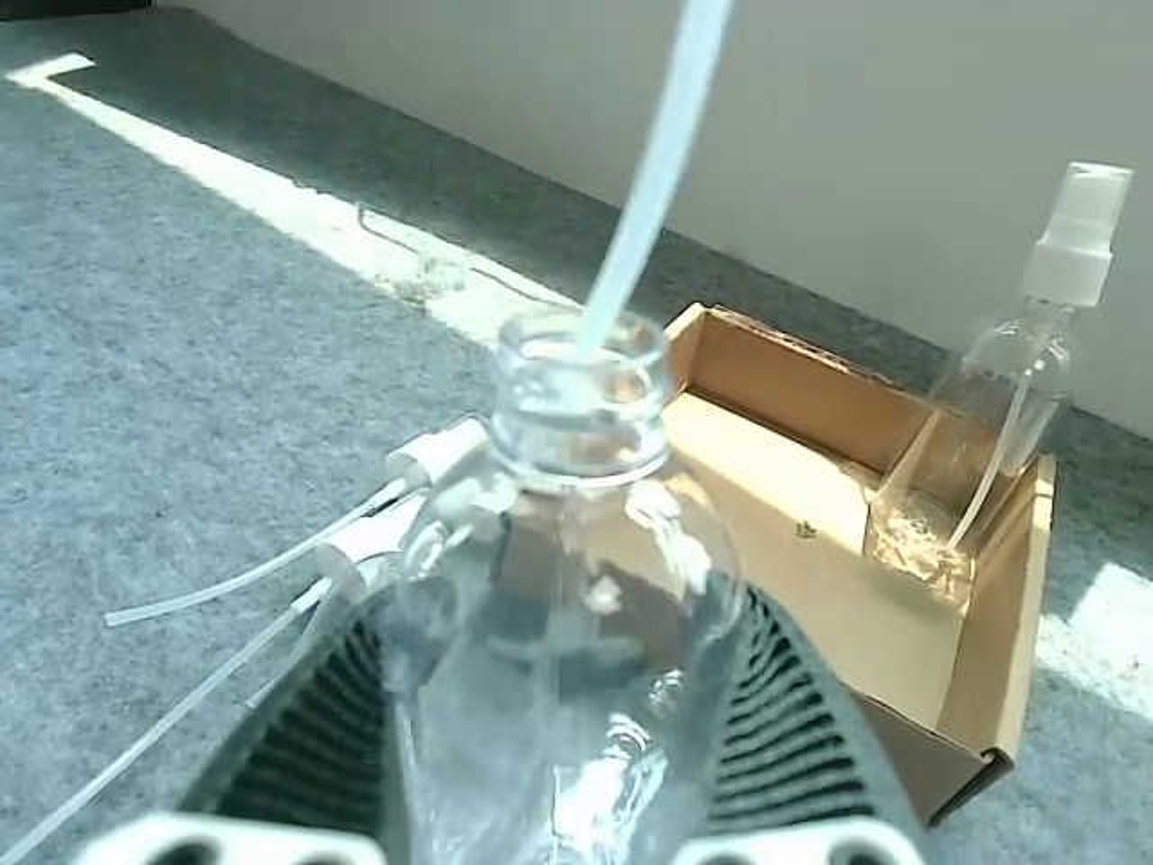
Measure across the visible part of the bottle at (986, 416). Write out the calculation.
Physical span ≈ 15.0 cm
Edges: (908, 571), (1112, 168)
Span in pixels = √((1112 − 908)² + (571 − 168)²) = 452 px
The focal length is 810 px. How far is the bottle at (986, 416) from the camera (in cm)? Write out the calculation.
Distance from the camera = focal length × physical span ÷ span in pixels = 810 × 15.0 ÷ 452 = 26.9 cm
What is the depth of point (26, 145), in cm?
44.2
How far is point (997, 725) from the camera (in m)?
0.21
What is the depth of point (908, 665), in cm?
27.0
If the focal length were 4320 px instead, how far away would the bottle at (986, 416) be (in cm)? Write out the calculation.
Distance from the camera = focal length × physical span ÷ span in pixels = 4320 × 15.0 ÷ 452 = 143.4 cm
